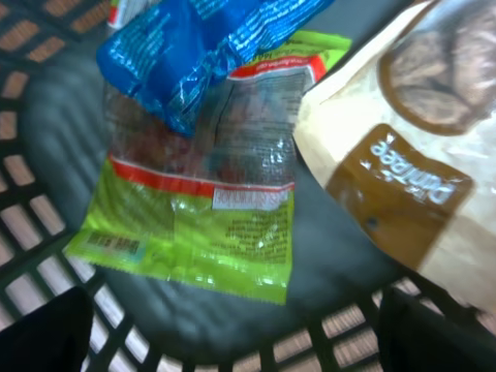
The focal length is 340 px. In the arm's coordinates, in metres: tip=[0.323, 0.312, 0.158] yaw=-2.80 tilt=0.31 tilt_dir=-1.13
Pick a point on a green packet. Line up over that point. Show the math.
Green packet: at (188, 222)
Where the gripper would land: (233, 222)
Offset right in the picture ≈ -0.026 m
Offset up in the picture ≈ -0.001 m
Picture right, in the arm's axes = (cos(yaw), sin(yaw)) = (cos(-2.80), sin(-2.80)) = (-0.942, -0.335)
Picture up, in the arm's axes = (-sin(yaw), cos(yaw)) = (0.335, -0.942)
Move = offset right × picture right + offset up × picture up = -0.026 × (-0.942, -0.335) + (-0.001) × (0.335, -0.942) = (0.024, 0.010) m
Goal = tip + move = (0.323, 0.312) + (0.024, 0.010) = (0.347, 0.322) m
Distance to move = √(0.024² + 0.010²) = 0.026 m
Already lined up (within 0.02 m)? 0.026 ≥ 0.02, so no
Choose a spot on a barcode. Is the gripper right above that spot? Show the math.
Barcode: at (117, 243)
Where the gripper would land: (233, 222)
Offset right in the picture ≈ -0.076 m
Offset up in the picture ≈ -0.022 m
Picture right, in the arm's axes = (cos(yaw), sin(yaw)) = (cos(-2.80), sin(-2.80)) = (-0.942, -0.335)
Picture up, in the arm's axes = (-sin(yaw), cos(yaw)) = (0.335, -0.942)
Move = offset right × picture right + offset up × picture up = -0.076 × (-0.942, -0.335) + (-0.022) × (0.335, -0.942) = (0.064, 0.046) m
Goal = tip + move = (0.323, 0.312) + (0.064, 0.046) = (0.387, 0.358) m
Distance to move = √(0.064² + 0.046²) = 0.079 m
Lined up (within 0.02 m)? 0.079 ≥ 0.02, so no
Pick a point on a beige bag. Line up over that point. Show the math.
Beige bag: at (422, 134)
Where the gripper would land: (233, 222)
Offset right in the picture ≈ 0.103 m
Offset up in the picture ≈ 0.050 m
Picture right, in the arm's axes = (cos(yaw), sin(yaw)) = (cos(-2.80), sin(-2.80)) = (-0.942, -0.335)
Picture up, in the arm's axes = (-sin(yaw), cos(yaw)) = (0.335, -0.942)
Move = offset right × picture right + offset up × picture up = 0.103 × (-0.942, -0.335) + 0.050 × (0.335, -0.942) = (-0.080, -0.082) m
Goal = tip + move = (0.323, 0.312) + (-0.080, -0.082) = (0.243, 0.230) m
Distance to move = √((-0.080)² + (-0.082)²) = 0.115 m
Already lined up (within 0.02 m)? 0.115 ≥ 0.02, so no
